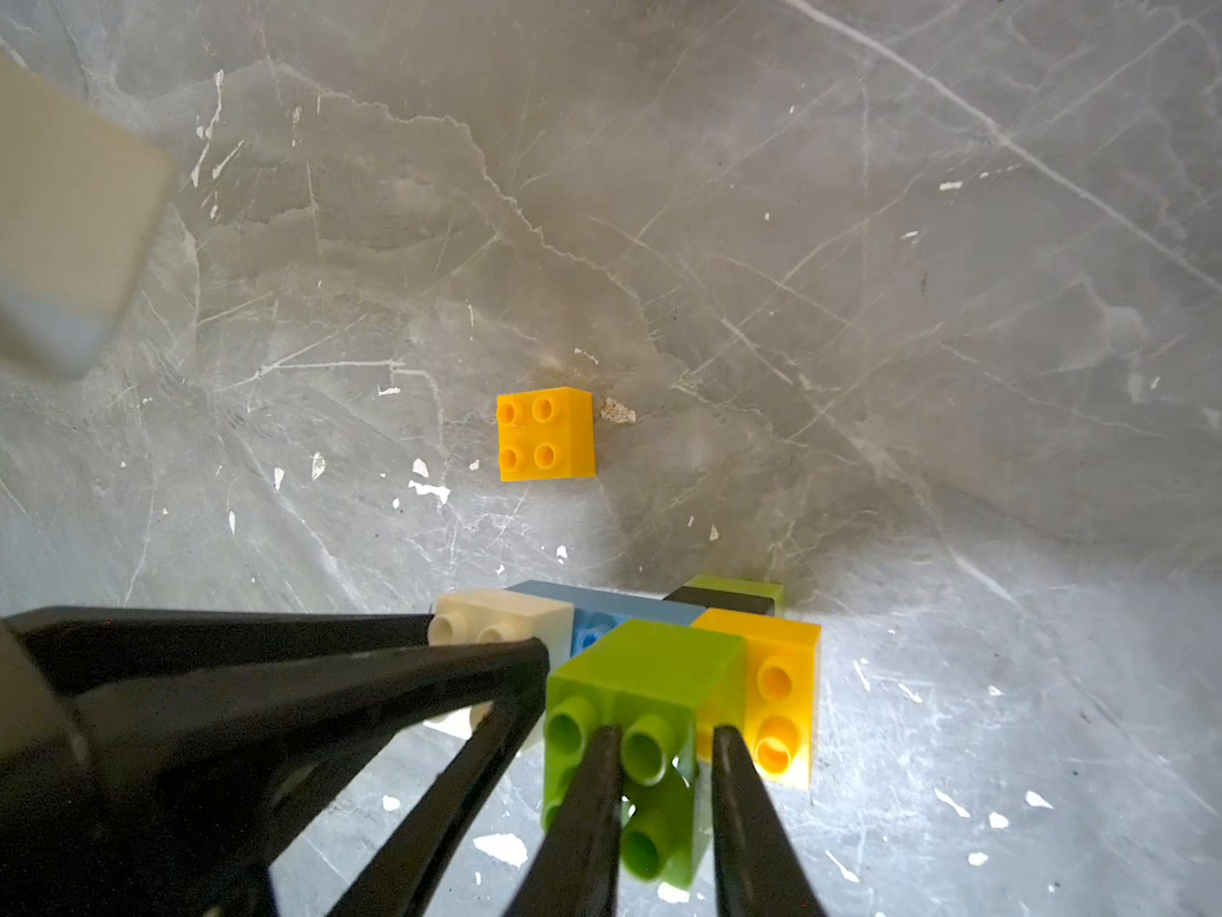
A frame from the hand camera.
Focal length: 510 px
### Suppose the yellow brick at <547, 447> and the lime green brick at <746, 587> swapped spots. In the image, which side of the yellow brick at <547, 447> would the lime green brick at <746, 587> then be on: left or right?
Left

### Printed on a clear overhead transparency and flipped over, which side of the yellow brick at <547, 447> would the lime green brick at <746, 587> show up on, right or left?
Left

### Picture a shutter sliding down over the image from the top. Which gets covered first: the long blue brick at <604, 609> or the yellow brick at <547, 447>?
The yellow brick

